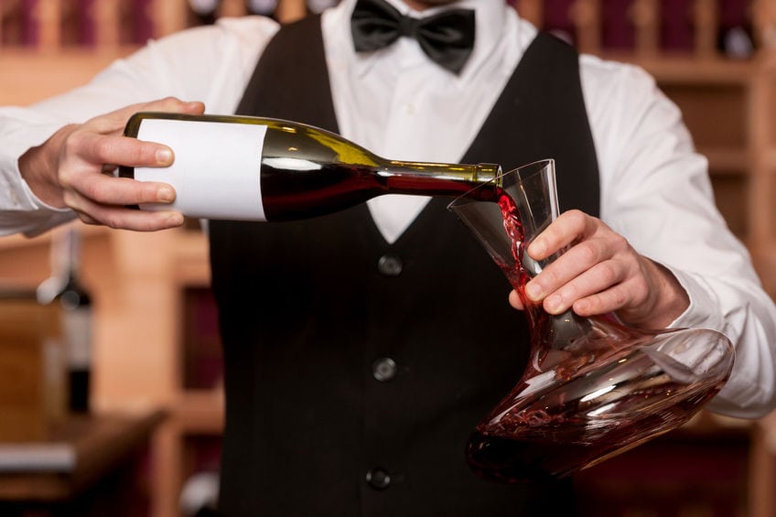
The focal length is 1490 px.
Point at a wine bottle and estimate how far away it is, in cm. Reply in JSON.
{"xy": [281, 169], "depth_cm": 116.6}
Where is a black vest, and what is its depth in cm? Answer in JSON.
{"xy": [382, 313], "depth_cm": 145.4}
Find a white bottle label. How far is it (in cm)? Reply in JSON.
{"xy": [209, 167], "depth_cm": 113.3}
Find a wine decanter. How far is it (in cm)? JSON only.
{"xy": [577, 358], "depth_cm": 111.2}
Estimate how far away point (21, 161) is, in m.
1.282
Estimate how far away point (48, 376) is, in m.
1.982
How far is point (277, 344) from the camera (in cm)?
149.0
